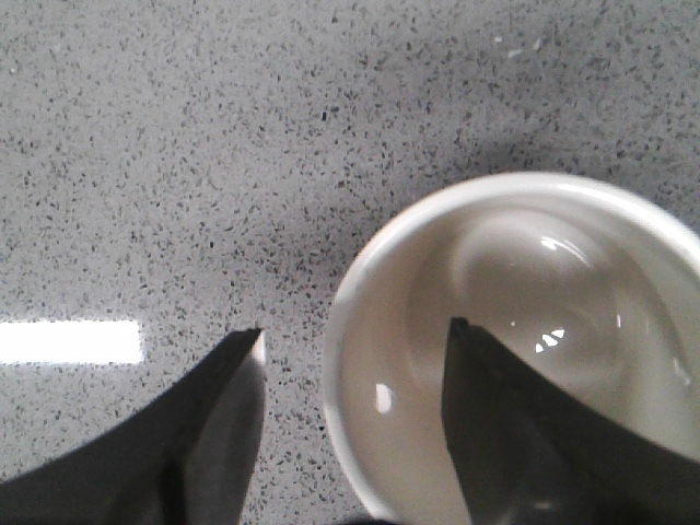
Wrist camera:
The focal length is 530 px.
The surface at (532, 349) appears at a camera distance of 197 millimeters.
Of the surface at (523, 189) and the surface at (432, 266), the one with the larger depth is the surface at (432, 266).
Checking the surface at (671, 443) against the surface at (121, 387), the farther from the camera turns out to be the surface at (121, 387).
